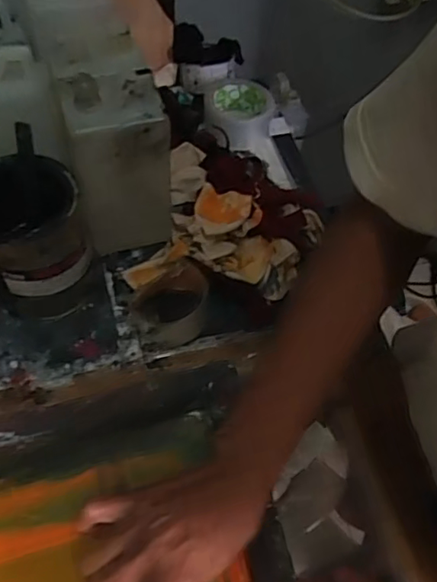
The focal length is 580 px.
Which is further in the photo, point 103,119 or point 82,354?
point 82,354

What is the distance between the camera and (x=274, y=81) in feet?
2.929

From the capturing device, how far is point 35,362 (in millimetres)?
608

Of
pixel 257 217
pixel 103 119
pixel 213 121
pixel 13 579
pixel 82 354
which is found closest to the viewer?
pixel 13 579

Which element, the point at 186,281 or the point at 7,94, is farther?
the point at 186,281

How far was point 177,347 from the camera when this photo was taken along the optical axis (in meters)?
0.620

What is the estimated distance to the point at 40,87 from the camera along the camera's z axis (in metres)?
0.569

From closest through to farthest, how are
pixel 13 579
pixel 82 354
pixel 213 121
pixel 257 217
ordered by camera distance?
1. pixel 13 579
2. pixel 82 354
3. pixel 257 217
4. pixel 213 121

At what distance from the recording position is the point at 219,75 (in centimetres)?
83.2

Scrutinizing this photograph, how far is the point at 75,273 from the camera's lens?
59.8 centimetres

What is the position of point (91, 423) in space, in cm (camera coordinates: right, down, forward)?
(-11.3, 11.9, 52.2)

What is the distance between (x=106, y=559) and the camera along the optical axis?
0.383m

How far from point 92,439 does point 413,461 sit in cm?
31.0

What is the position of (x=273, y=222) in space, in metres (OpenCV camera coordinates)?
(0.067, -0.082, 0.692)

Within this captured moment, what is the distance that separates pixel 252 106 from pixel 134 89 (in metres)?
0.326

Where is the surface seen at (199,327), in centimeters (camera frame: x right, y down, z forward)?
(-2.0, 4.0, 62.5)

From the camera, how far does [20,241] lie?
53.2 centimetres

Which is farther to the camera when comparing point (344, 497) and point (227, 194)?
point (227, 194)

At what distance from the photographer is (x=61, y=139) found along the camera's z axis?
580 millimetres

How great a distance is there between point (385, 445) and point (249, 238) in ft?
0.911

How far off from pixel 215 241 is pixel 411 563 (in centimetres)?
38.7

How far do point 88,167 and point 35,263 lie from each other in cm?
10.8

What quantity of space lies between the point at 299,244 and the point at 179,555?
0.422m
